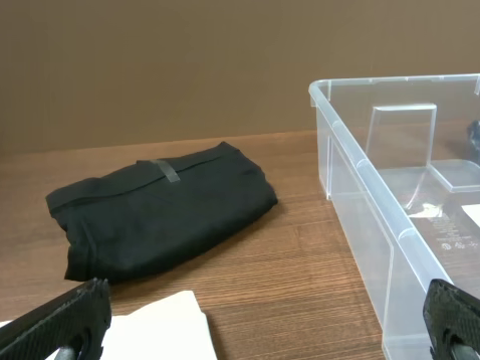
Q: If arms enter from the left and right edges of the photo and the nearer arm always does the grasp, should the right arm take the container at (440, 143)?
A: Yes
Q: The container at (440, 143) would end up on which side, right or left, if the picture were turned through 360°?
A: Right
